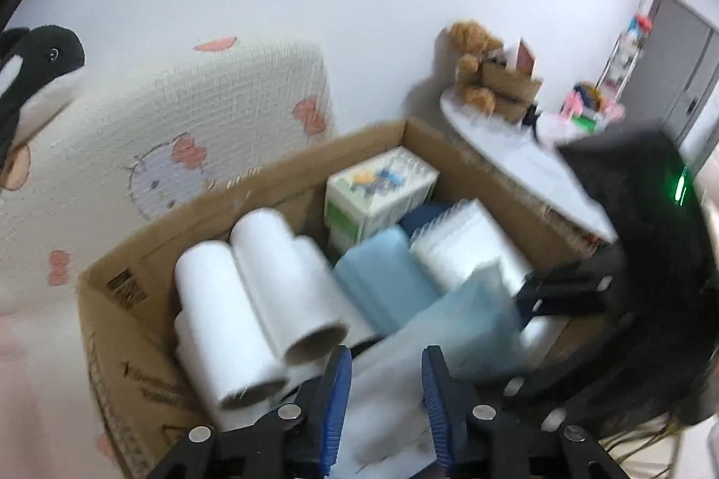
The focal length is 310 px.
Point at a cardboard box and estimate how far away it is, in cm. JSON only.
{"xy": [367, 196], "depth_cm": 22.0}
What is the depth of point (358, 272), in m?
0.207
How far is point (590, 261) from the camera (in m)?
0.169
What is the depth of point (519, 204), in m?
0.224
